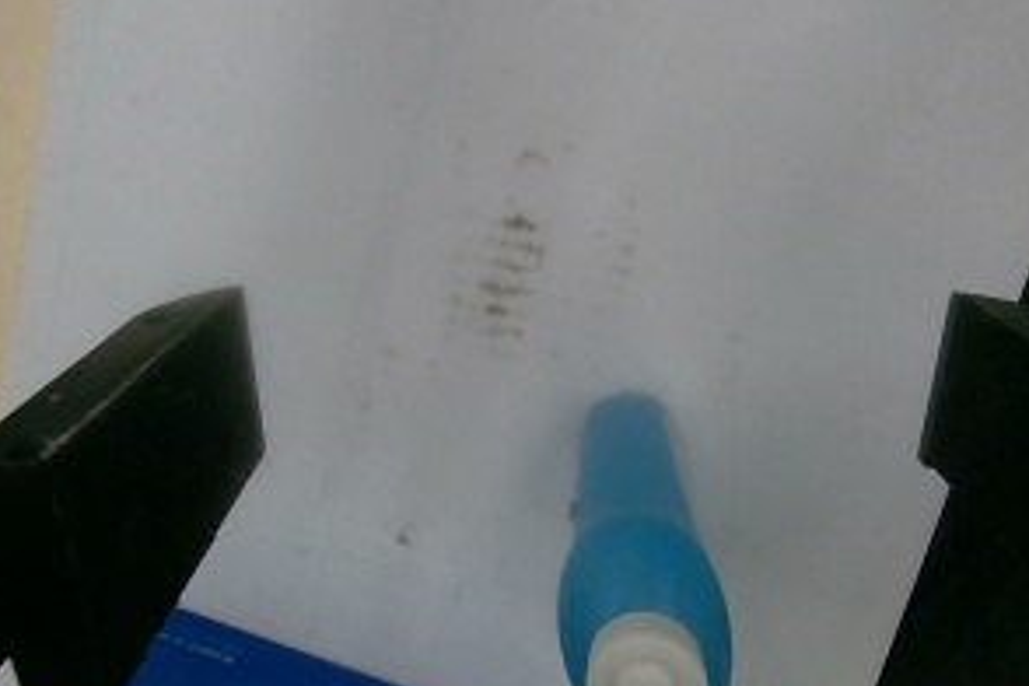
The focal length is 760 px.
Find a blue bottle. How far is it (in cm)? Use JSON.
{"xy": [645, 621], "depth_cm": 20.8}
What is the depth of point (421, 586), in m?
0.41
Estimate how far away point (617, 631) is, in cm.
20.7
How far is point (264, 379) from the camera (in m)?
0.41
